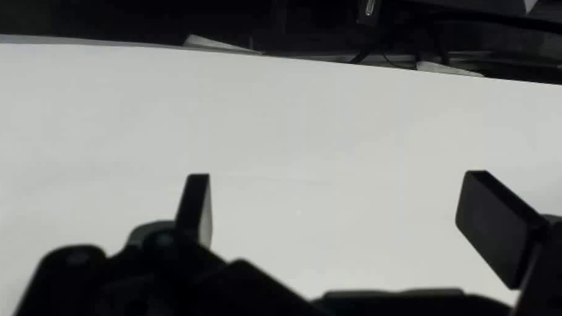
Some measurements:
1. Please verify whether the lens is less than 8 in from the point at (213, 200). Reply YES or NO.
NO.
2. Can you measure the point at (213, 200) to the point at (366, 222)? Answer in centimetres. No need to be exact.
About 15 cm, straight-line.
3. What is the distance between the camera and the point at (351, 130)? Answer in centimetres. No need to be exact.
40 cm, roughly.
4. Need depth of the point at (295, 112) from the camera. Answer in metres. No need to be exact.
About 0.38 m from the camera.
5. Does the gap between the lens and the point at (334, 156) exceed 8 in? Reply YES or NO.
YES.
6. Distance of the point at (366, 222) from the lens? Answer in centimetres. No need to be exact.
About 42 cm from the camera.
